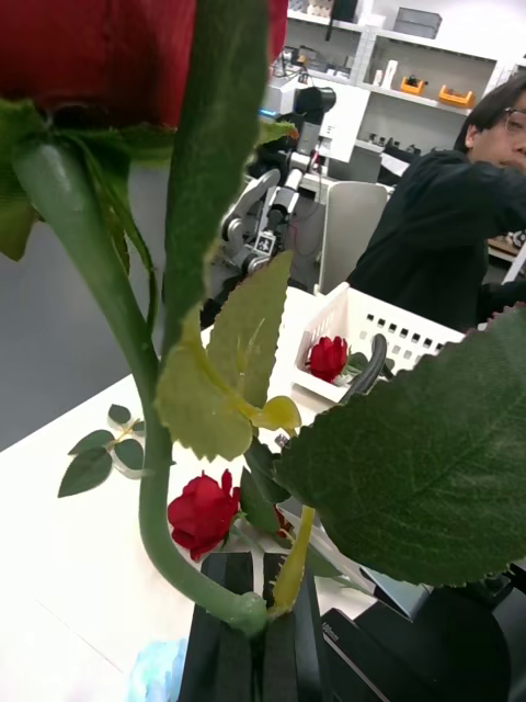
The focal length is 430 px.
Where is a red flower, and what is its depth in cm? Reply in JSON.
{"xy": [326, 358], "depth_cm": 74.6}
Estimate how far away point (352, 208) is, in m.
1.31
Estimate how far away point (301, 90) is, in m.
1.82
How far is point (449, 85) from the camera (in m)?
3.78
